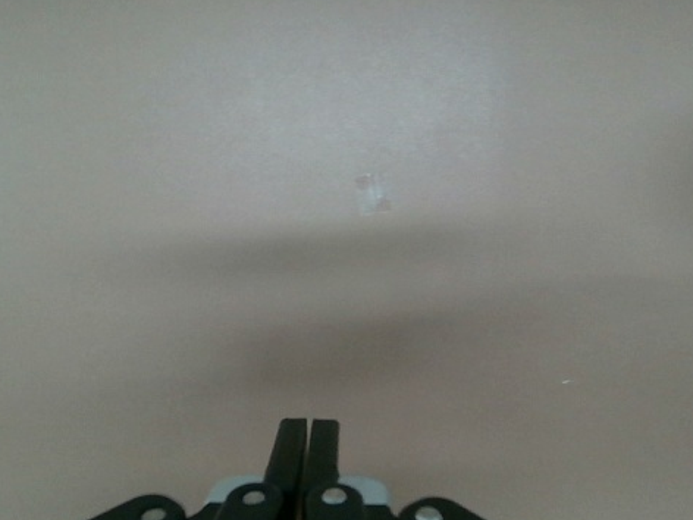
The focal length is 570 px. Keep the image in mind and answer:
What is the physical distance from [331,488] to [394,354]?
33.2cm

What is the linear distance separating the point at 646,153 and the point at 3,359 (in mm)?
519

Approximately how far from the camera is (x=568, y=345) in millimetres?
447

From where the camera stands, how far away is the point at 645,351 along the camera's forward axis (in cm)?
44.9

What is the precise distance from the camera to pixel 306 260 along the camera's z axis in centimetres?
43.4

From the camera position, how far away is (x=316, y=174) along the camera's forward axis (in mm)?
422

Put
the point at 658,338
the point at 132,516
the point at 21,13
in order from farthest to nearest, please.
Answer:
the point at 658,338 > the point at 21,13 > the point at 132,516

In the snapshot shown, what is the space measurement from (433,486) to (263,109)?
327 mm

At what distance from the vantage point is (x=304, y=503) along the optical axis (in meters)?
0.120

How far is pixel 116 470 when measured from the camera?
0.463m

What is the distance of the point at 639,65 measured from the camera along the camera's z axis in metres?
0.408

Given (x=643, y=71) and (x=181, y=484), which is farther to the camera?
(x=181, y=484)

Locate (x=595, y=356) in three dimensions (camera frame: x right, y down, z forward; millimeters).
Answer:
(195, 75, 449)

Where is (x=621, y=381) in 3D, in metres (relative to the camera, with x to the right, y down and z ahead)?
(0.218, 0.096, 0.453)

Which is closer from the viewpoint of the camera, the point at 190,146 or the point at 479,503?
the point at 190,146

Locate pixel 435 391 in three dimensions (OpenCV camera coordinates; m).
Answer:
(0.070, 0.103, 0.454)

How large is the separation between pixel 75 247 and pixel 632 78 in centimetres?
43.4

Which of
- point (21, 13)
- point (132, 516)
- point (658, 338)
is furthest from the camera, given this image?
point (658, 338)

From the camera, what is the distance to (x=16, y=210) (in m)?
0.425

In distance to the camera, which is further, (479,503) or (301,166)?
(479,503)

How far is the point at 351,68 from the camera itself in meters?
0.408

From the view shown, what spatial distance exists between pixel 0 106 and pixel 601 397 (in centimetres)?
51.0

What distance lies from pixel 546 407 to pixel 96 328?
36.0 centimetres
